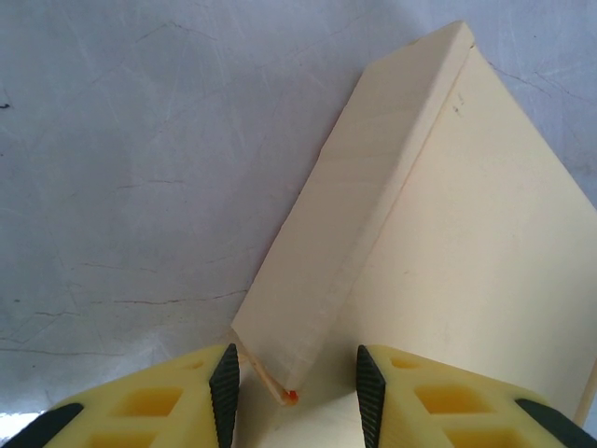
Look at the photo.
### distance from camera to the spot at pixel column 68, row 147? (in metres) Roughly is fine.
The camera is 0.09 metres from the spot at pixel column 68, row 147.

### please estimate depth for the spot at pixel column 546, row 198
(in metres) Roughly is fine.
Approximately 0.13 metres.

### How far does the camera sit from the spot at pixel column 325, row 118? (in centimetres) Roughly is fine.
Depth: 12 centimetres.

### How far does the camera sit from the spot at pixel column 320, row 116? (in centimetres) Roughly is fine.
12 centimetres or so.

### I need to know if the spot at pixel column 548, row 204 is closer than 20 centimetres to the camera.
Yes.

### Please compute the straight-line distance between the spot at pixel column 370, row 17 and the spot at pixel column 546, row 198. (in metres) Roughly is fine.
I get 0.09 metres.

